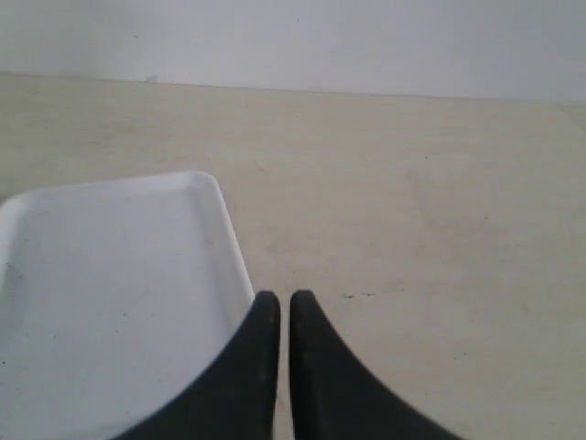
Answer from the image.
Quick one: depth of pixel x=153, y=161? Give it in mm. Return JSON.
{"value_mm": 493}
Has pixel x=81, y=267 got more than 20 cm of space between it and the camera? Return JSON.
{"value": true}
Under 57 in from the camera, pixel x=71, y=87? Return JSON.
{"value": true}
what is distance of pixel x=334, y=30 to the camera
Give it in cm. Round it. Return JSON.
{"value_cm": 62}
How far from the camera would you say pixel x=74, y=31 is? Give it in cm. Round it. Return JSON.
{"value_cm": 63}
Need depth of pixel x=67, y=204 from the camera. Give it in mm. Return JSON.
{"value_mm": 424}
